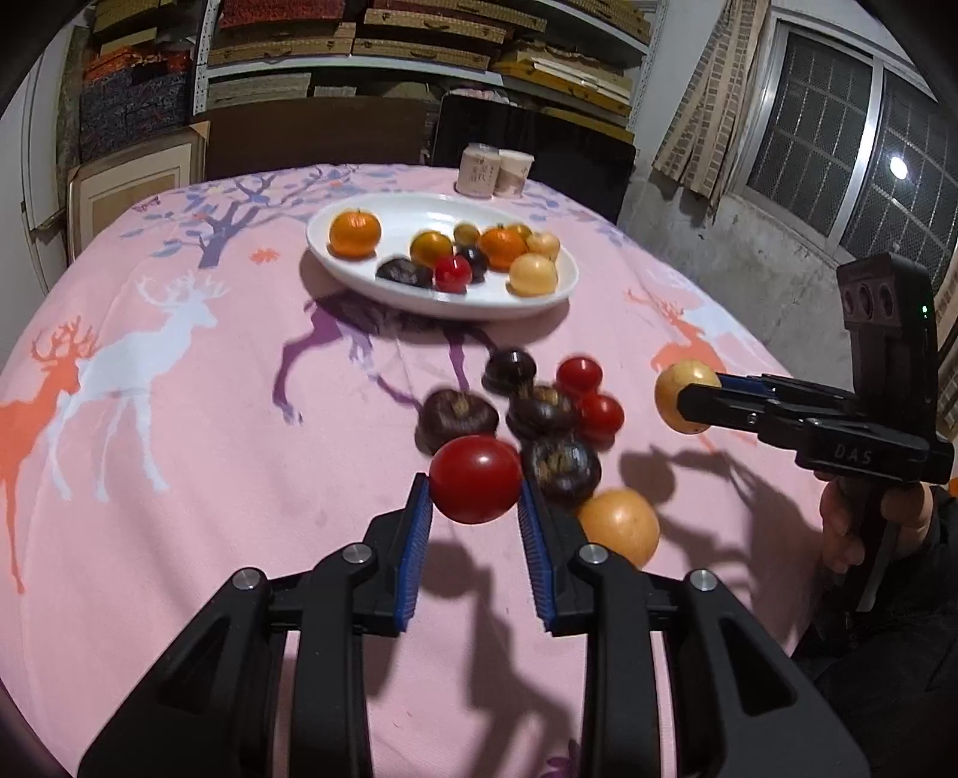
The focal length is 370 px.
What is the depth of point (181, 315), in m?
0.218
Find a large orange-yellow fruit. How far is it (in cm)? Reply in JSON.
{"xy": [617, 519], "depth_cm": 15.0}
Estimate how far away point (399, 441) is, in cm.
19.1
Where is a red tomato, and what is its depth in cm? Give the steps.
Location: (477, 471)
Edge pixels: (429, 479), (521, 479)
Span in pixels = 521 − 429 = 92 px
Real span ≈ 2.9 cm
Distance from the camera = focal length × real span ÷ span in pixels = 370 × 2.9 ÷ 92 = 11.7 cm
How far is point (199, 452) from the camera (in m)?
0.149
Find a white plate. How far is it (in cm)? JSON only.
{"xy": [404, 214], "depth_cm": 38.9}
